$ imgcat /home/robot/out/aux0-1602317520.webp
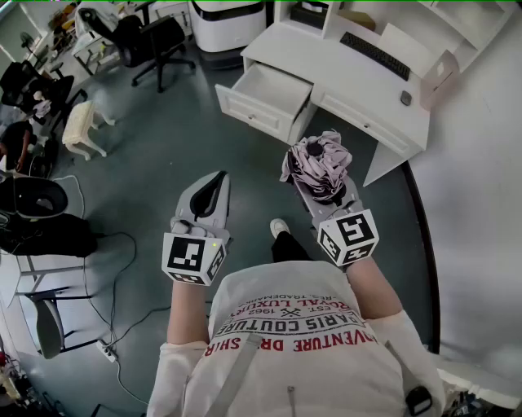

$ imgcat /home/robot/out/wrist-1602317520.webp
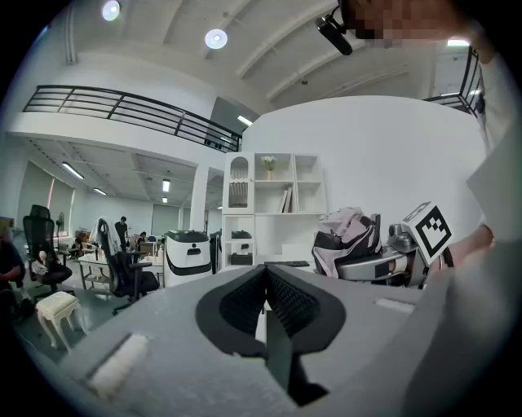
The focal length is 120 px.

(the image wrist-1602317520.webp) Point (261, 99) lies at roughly 3.9 m from the camera.
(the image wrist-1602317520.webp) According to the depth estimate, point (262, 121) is 2.4 m from the camera.
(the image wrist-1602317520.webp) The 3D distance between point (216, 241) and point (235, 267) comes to 0.9 m.
